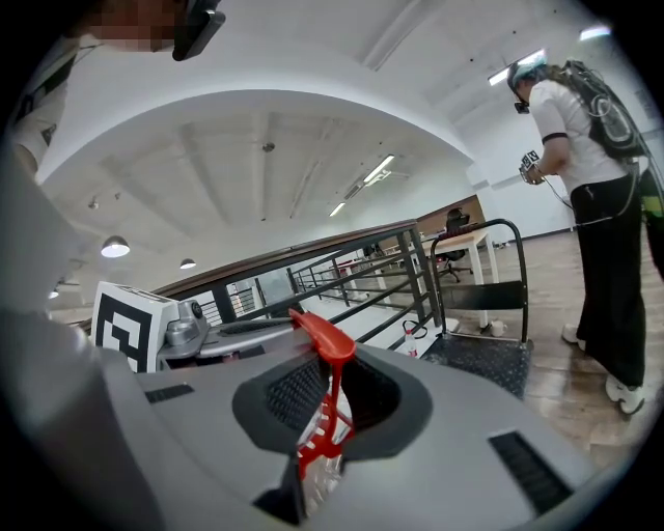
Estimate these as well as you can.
Who's farther from the camera here, the surface at (343,174) or the surface at (258,127)? Return JSON. -> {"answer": "surface at (343,174)"}
Hey, which is nearer the camera, the surface at (414,147) or the surface at (202,223)? Return JSON. -> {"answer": "surface at (414,147)"}
What distance separates the surface at (430,211) from the camera (feet)? Return JSON. -> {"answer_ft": 13.8}
Using depth, how far is the surface at (343,174) from the surface at (316,198) (feet)? Return JSON. -> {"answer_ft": 4.8}
Can you tell if the surface at (316,198) is more than 29 ft away from the camera? Return JSON. -> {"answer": false}
